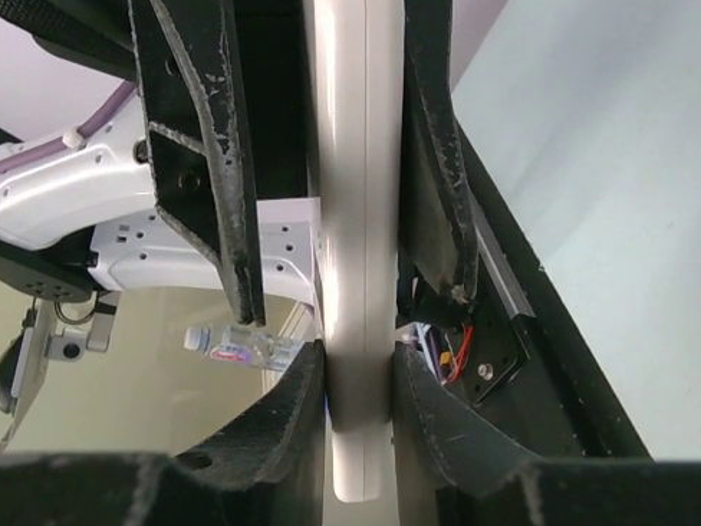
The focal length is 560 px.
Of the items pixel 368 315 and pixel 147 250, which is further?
pixel 147 250

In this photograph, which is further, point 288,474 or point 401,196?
point 401,196

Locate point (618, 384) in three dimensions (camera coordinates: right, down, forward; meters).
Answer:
(0.179, 0.081, 0.364)

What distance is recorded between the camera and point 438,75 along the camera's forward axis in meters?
0.114

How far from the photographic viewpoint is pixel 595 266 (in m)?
0.408

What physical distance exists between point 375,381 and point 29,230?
33.4cm

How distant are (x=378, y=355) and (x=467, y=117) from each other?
54.5cm

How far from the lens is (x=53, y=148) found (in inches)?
13.59

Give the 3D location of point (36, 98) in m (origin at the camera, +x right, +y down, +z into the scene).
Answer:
(-0.363, -0.190, 0.663)

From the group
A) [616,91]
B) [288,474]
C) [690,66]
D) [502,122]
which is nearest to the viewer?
[288,474]

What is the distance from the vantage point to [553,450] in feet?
1.297

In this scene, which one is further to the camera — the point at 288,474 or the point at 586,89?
the point at 586,89

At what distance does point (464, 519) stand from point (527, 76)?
56.5 cm

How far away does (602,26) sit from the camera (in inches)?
18.31

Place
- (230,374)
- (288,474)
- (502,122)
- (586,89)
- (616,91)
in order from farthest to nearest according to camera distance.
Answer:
1. (230,374)
2. (502,122)
3. (586,89)
4. (616,91)
5. (288,474)

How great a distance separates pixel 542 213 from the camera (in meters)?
0.475

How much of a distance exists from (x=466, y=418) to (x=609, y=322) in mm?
337

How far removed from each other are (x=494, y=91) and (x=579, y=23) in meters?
0.113

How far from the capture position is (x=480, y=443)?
0.081m

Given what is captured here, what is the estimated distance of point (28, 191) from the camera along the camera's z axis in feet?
1.145

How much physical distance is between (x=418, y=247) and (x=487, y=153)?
0.486 meters

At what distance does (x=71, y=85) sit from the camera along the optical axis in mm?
658

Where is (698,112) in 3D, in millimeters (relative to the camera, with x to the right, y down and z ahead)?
(228, -98, 361)
